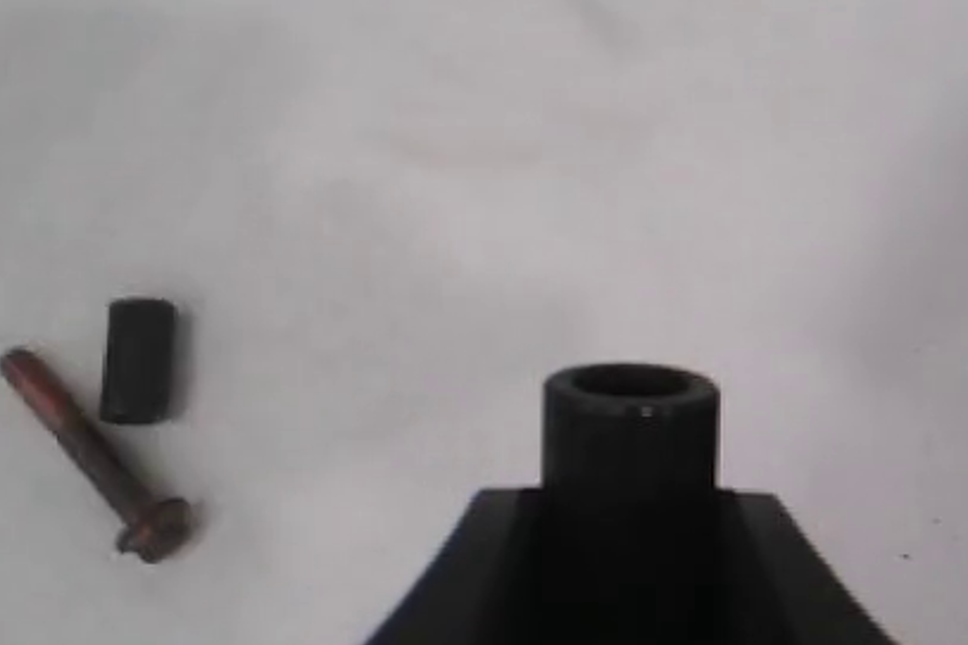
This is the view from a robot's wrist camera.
What's the biggest dimension of the loose black sleeve? Answer: 34 millimetres
Distance of the loose black sleeve @ (139, 362) relative to the loose bolt @ (89, 453)? Answer: 27 millimetres
Checking: how far is the loose bolt from my camera right now? Answer: 316 millimetres
